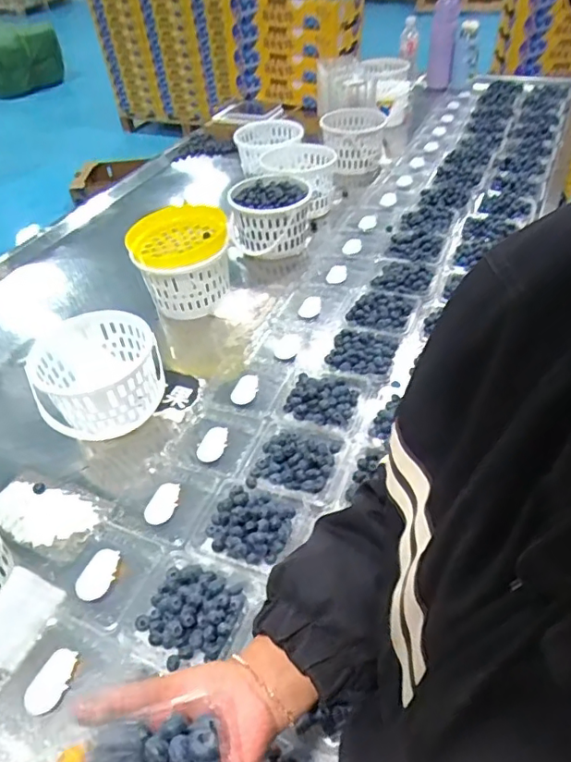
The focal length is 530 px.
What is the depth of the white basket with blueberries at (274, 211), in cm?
115.8
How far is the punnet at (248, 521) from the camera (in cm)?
65.4
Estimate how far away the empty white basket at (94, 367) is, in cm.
80.7
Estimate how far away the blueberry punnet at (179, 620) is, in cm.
58.0
